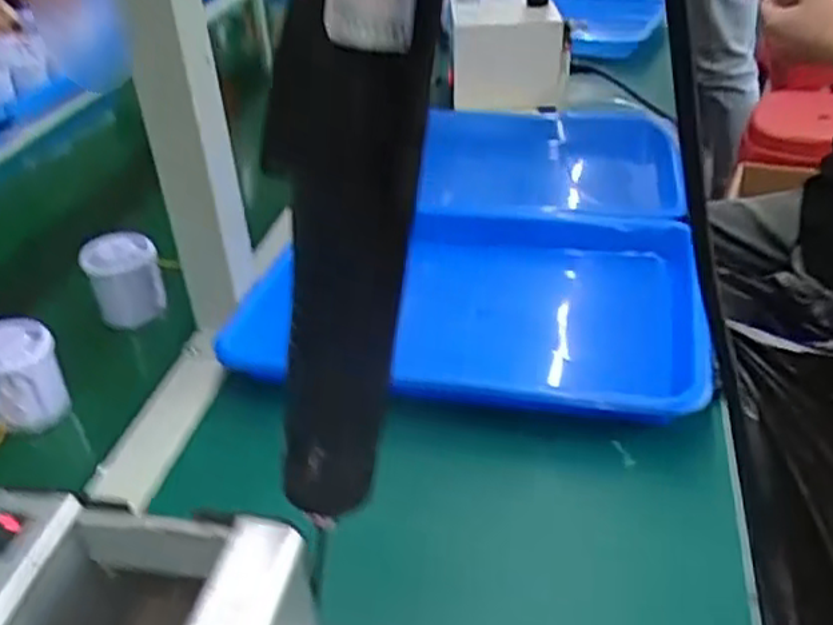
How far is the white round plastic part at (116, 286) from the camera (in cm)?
68.6
